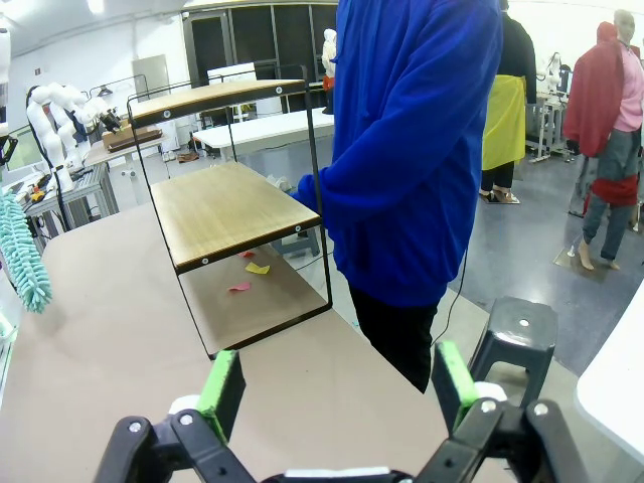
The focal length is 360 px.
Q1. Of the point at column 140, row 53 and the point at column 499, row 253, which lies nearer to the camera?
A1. point at column 499, row 253

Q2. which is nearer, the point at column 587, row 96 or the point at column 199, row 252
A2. point at column 199, row 252

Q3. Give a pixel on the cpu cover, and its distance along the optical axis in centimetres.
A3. Not in frame.

